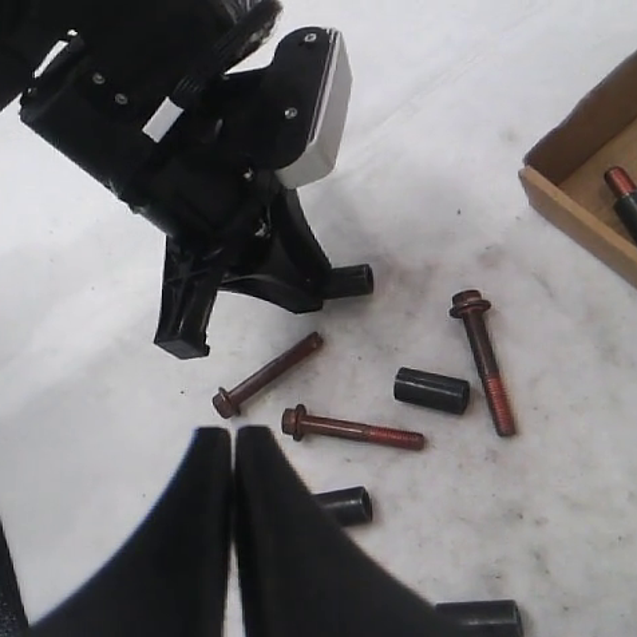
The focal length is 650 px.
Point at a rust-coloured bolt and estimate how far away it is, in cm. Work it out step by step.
Pixel: (470, 307)
Edge pixels: (463, 292), (514, 422)
Apparent size = √((514 - 463)² + (422 - 292)²) = 140 px
Actual size ≈ 6.7 cm
Distance from the camera = focal length · actual size / apparent size = 650 · 6.7 / 140 = 31.1 cm
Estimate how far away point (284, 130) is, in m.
0.25
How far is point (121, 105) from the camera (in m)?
0.24
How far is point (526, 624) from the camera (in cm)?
28.6
